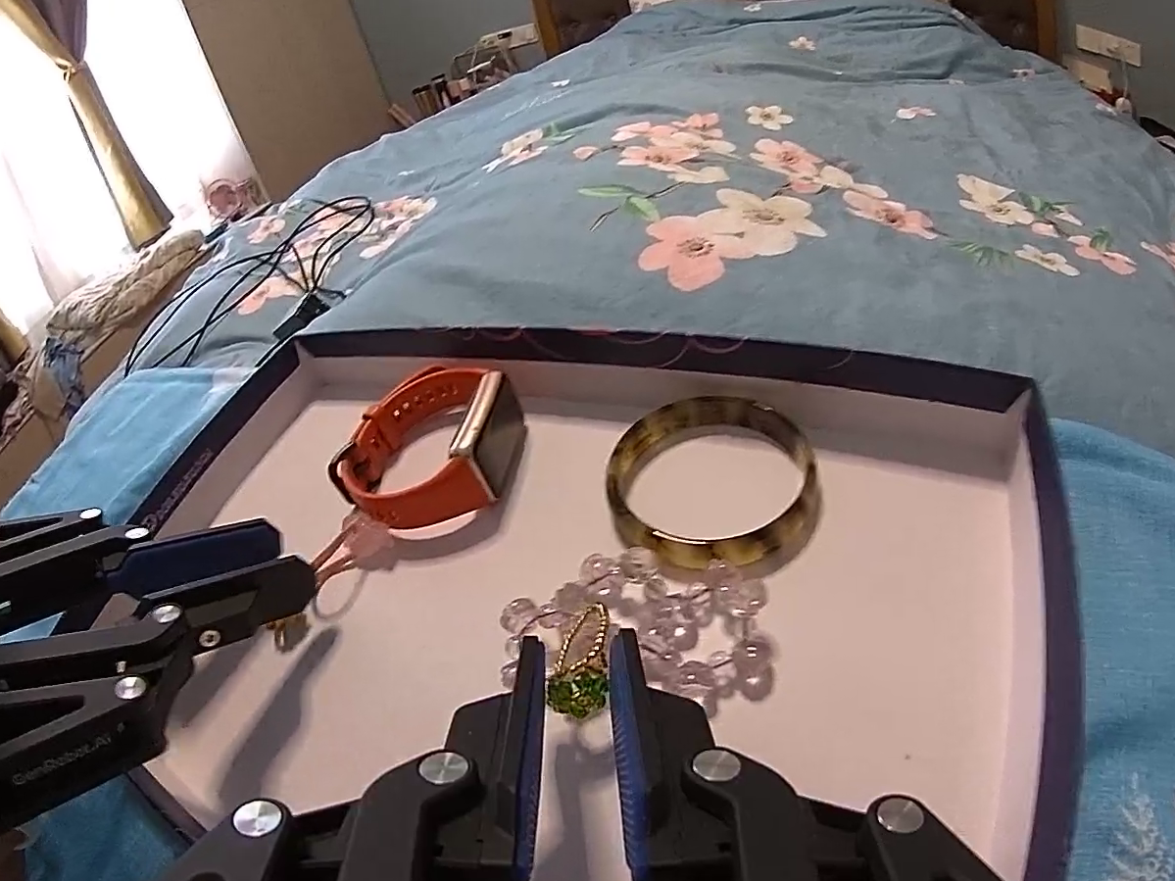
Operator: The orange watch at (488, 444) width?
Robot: 0.069 meters
